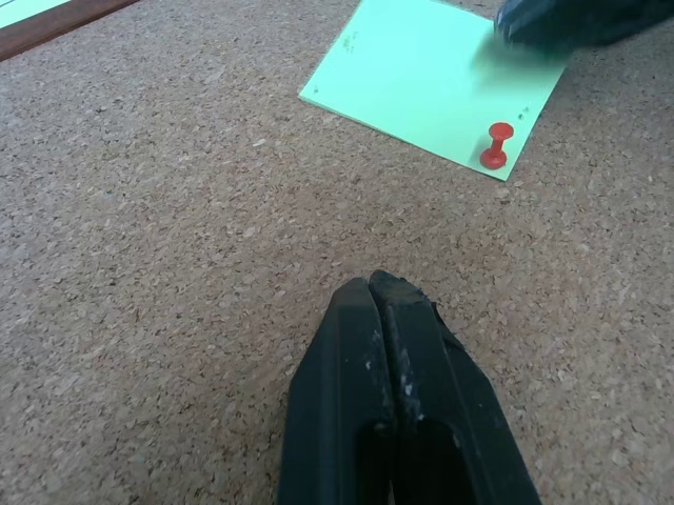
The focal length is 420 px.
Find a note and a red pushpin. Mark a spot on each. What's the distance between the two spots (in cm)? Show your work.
Note: pixel (434, 77), depth ≈ 15.4 cm
Red pushpin: pixel (495, 146), depth ≈ 12.3 cm
Gap across the image ≈ 3.6 cm
Depth gap = 15.4 − 12.3 = 3.1 cm
Total distance = √(gap across the image² + depth gap²) = √(3.6² + 3.1²) = 4.8 cm
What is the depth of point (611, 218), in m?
0.12
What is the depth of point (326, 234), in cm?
11.6
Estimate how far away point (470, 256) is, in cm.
11.2
